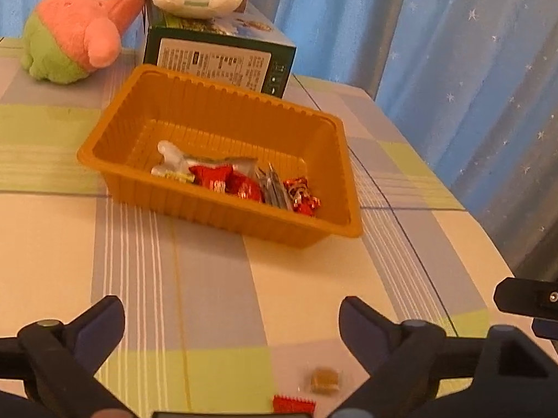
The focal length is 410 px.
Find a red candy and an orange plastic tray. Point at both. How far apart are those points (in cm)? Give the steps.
Red candy: at (284, 404), depth ≈ 28.2 cm
Orange plastic tray: at (211, 119), depth ≈ 52.1 cm
Gap across the image ≈ 26.8 cm
Depth gap = 52.1 - 28.2 = 23.9 cm
Straight-line distance = sqrt(gap across the image^2 + depth gap^2) = sqrt(26.8^2 + 23.9^2) = 35.9 cm
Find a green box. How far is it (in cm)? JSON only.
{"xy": [238, 50], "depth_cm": 52.1}
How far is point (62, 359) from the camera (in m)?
0.077
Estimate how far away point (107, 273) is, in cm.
34.4
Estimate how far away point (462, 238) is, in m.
0.512
